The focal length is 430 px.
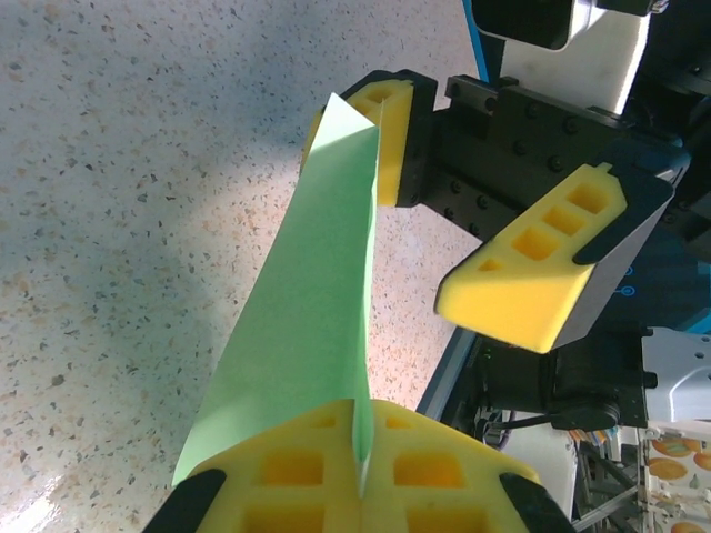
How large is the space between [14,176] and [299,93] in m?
0.15

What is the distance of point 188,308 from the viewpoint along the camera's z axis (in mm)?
181

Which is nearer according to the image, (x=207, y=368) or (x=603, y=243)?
(x=603, y=243)

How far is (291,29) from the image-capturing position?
0.812ft

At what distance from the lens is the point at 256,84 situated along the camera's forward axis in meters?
0.22

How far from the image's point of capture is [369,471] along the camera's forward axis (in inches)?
2.48

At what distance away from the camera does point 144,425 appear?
162 mm

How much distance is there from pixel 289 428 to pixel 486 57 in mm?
634

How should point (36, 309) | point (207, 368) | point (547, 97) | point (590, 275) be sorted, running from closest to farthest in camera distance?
point (590, 275) < point (36, 309) < point (547, 97) < point (207, 368)

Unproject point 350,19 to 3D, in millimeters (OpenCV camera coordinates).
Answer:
(-3, -173, 301)

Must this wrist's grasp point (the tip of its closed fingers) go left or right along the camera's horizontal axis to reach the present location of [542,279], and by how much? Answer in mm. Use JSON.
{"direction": "right", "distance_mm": 48}

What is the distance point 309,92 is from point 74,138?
14.3 cm

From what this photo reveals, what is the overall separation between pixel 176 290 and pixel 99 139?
63 millimetres

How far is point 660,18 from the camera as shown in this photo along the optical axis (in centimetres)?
17.7

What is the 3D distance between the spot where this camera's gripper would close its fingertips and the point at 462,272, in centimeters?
5.1

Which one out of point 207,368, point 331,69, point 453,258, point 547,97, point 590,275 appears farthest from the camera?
point 453,258

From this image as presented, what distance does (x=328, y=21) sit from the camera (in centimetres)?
27.8

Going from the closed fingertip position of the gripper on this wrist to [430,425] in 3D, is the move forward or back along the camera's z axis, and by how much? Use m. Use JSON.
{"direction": "back", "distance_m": 0.017}

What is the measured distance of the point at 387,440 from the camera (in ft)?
0.24

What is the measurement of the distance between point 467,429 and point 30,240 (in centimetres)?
37.1

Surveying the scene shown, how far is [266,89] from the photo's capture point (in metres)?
0.23

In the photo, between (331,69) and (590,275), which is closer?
(590,275)

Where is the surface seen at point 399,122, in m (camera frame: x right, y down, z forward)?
(0.019, -0.060, 0.182)

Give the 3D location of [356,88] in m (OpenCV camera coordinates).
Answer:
(0.000, -0.076, 0.184)

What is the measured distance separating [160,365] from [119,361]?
0.02 meters

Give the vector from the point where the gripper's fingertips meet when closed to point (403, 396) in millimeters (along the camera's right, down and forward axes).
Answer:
(35, 64, 232)
